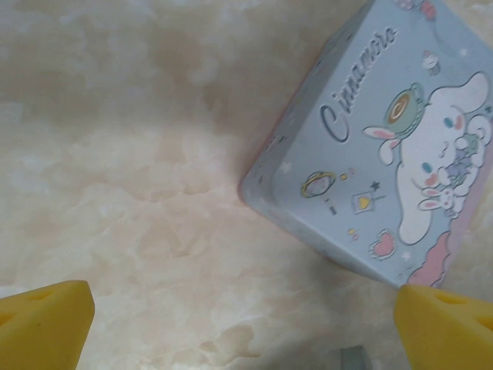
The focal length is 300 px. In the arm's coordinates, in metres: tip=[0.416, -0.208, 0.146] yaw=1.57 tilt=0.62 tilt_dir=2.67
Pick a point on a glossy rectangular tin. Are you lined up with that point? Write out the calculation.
Glossy rectangular tin: at (385, 154)
Spot straight below the gripper: (188, 250)
Offset right in the image ≈ 0.102 m
Offset up in the image ≈ 0.060 m
Image right, in the arm's axes = (cos(yaw), sin(yaw)) = (cos(1.57), sin(1.57)) = (0.001, 1.000)
Image up, in the arm's axes = (-sin(yaw), cos(yaw)) = (-1.000, 0.001)
Move = offset right × image right + offset up × image up = 0.102 × (0.001, 1.000) + 0.060 × (-1.000, 0.001) = (-0.060, 0.102) m
Target = tip + move = (0.416, -0.208) + (-0.060, 0.102) = (0.356, -0.106) m
Distance to move = √((-0.060)² + 0.102²) = 0.118 m
Lined up (within 0.02 m)? 0.118 ≥ 0.02, so no
